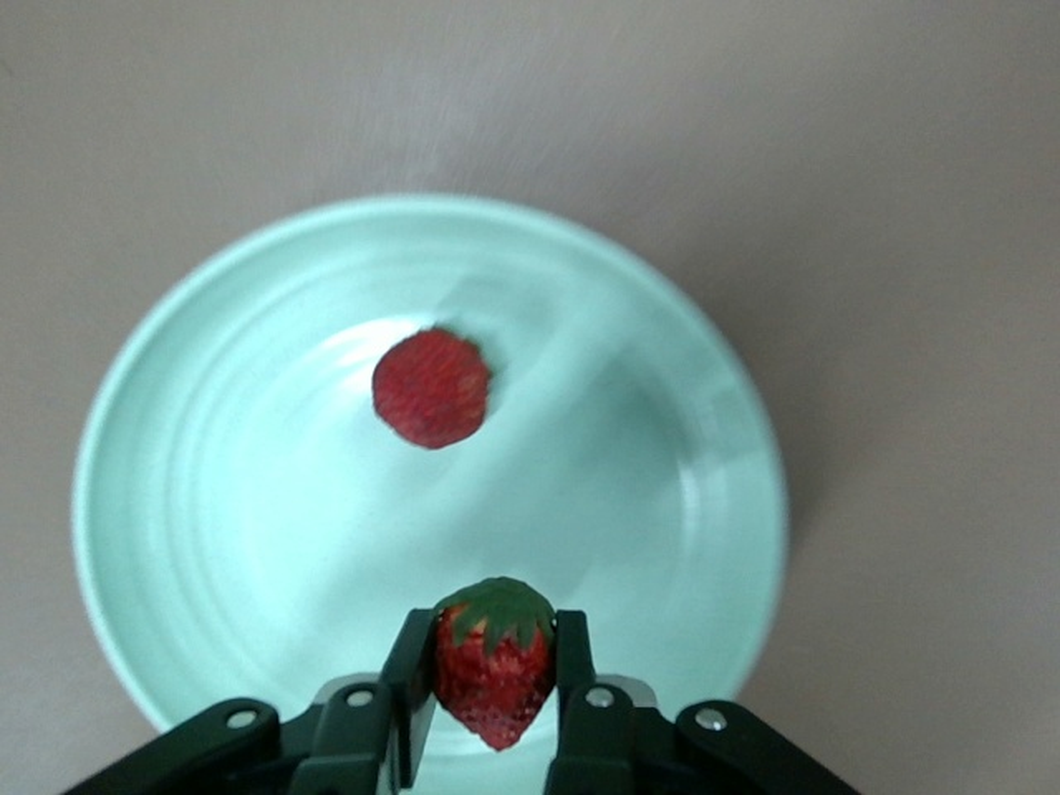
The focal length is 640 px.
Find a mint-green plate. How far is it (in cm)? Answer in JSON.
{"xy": [262, 530], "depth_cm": 19.6}
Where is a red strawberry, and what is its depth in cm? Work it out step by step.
Pixel: (494, 661)
Edges: (494, 578), (494, 747)
Apparent size = 747 - 578 = 169 px
Actual size ≈ 3.7 cm
Distance = focal length · actual size / apparent size = 640 · 3.7 / 169 = 14.0 cm
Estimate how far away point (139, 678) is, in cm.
18.3
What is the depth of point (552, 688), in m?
0.142
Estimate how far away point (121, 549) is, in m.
0.181
